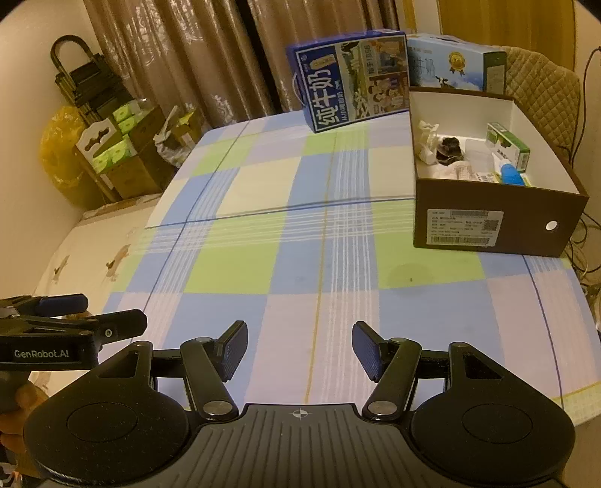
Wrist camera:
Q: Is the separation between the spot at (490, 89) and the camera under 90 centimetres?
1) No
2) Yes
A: 2) Yes
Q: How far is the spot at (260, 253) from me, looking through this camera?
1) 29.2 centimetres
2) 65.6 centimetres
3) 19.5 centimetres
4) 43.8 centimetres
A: 4) 43.8 centimetres
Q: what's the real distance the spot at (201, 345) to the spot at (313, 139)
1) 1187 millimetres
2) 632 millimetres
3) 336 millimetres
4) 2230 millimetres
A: 2) 632 millimetres
